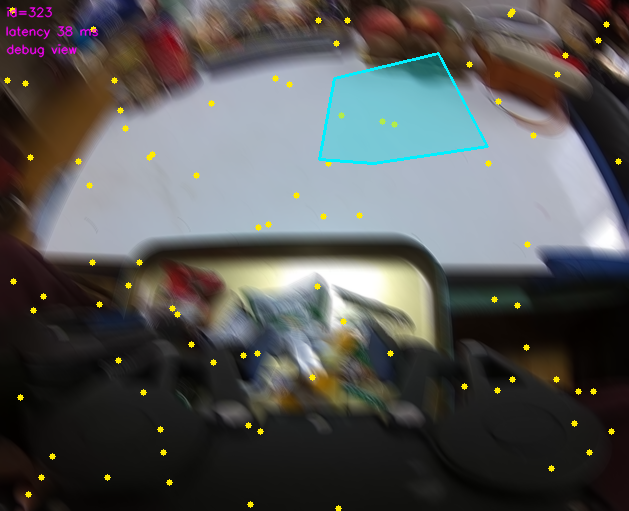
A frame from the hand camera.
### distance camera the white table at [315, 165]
338 mm

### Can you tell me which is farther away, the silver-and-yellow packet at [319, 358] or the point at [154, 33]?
the point at [154, 33]

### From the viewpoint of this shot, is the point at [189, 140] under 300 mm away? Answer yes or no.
no

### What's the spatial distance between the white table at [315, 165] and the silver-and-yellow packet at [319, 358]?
225 mm

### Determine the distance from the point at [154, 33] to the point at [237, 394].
583 mm

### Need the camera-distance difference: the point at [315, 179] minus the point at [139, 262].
54 mm

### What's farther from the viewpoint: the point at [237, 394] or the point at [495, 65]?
the point at [495, 65]

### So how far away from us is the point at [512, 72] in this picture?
329 mm

